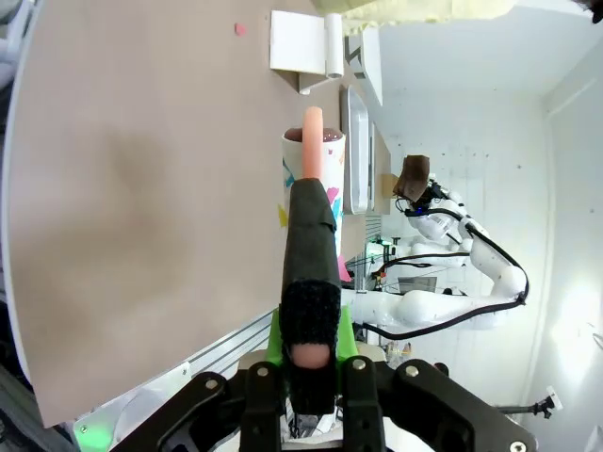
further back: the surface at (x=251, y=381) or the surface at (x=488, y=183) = The surface at (x=488, y=183)
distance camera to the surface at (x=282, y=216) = 0.51 metres
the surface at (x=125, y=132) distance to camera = 0.23 metres
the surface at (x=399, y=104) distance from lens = 3.98 metres
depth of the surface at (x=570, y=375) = 2.36 metres
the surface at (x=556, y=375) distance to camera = 2.67 metres
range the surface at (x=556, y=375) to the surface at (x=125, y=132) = 3.92 metres
